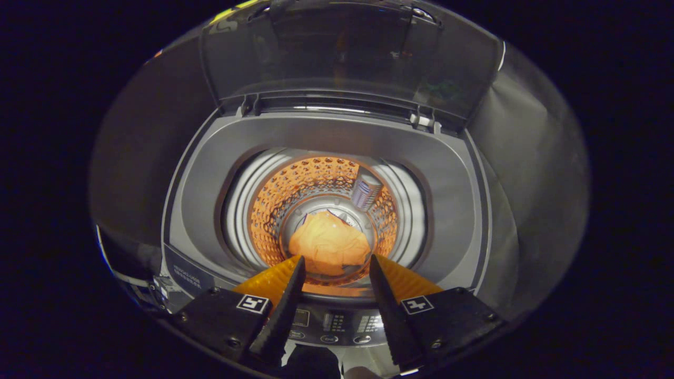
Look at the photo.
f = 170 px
Please identify which of the spot at pixel (463, 150) and the spot at pixel (273, 109) is nearest the camera. spot at pixel (463, 150)
The washing machine at pixel (326, 131) vs the spot at pixel (397, 286), which is nearer the lens? spot at pixel (397, 286)
How far back from the lens is the spot at pixel (397, 131) (centimetres)? Leave out the unit. 16.3
What's the camera's distance to the spot at pixel (235, 115) (centimetres)? Leave out the unit. 16.8
